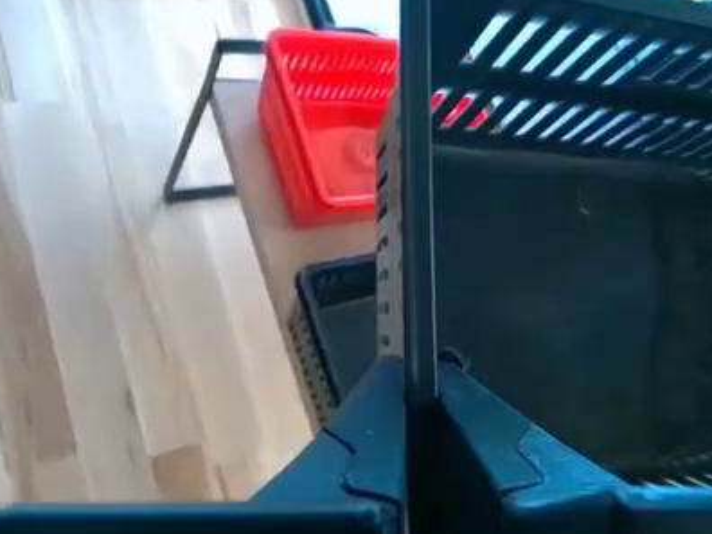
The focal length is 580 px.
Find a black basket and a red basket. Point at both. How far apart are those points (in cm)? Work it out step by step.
Black basket: at (651, 150), depth ≈ 19.6 cm
Red basket: at (331, 69), depth ≈ 39.7 cm
Gap across the image ≈ 15.4 cm
Depth gap = 39.7 − 19.6 = 20.1 cm
Distance = √(gap across the image² + depth gap²) = √(15.4² + 20.1²) = 25.3 cm
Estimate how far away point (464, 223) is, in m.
0.180
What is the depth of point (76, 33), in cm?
51.1
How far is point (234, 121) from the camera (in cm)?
38.4
